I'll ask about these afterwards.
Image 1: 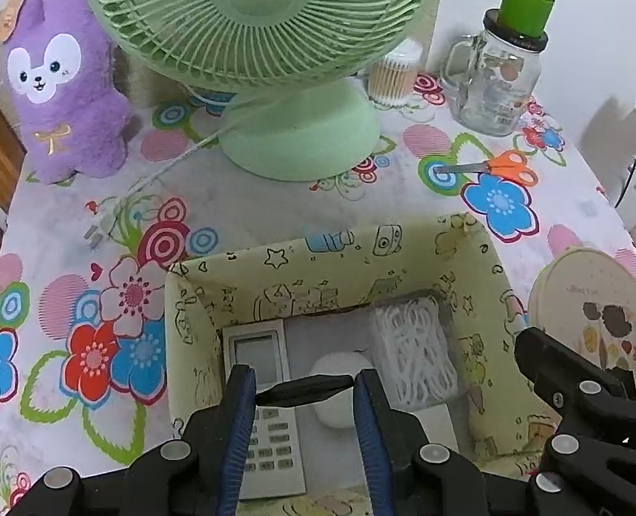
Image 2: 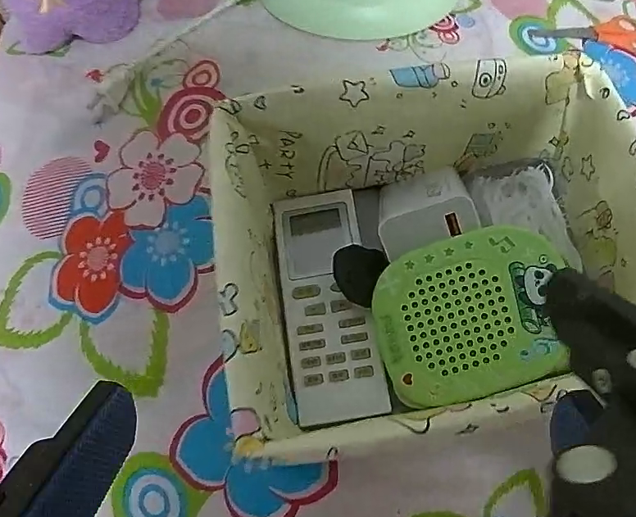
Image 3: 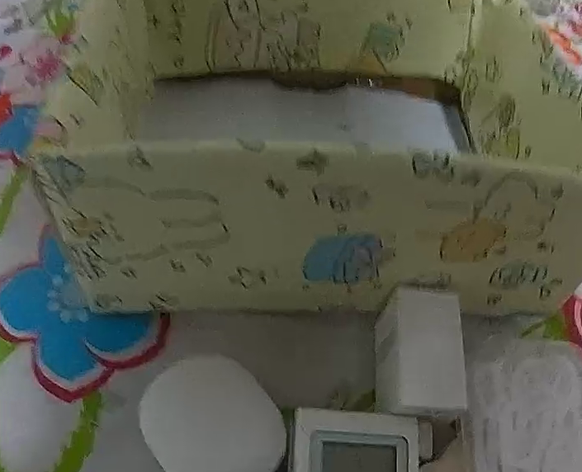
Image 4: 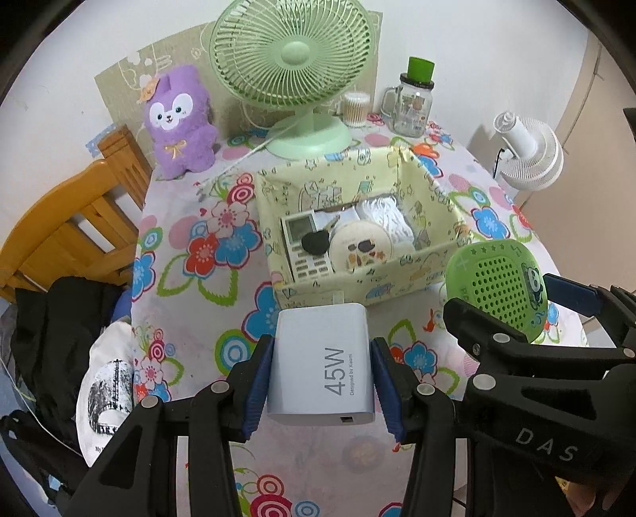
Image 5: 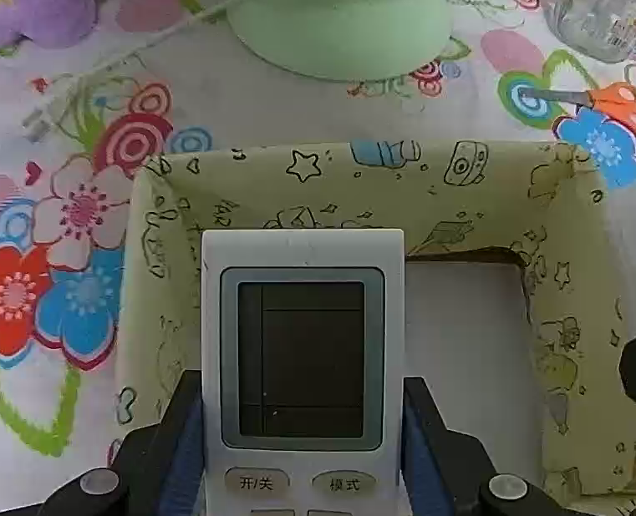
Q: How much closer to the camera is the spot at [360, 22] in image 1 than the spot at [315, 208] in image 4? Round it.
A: 11 centimeters.
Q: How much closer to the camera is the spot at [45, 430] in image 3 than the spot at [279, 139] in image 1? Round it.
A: 20 centimeters.
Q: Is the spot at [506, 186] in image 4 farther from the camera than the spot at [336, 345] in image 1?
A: Yep.
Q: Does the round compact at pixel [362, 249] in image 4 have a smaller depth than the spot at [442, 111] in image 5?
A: Yep.
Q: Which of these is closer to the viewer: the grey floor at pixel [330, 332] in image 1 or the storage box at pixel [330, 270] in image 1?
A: The storage box.
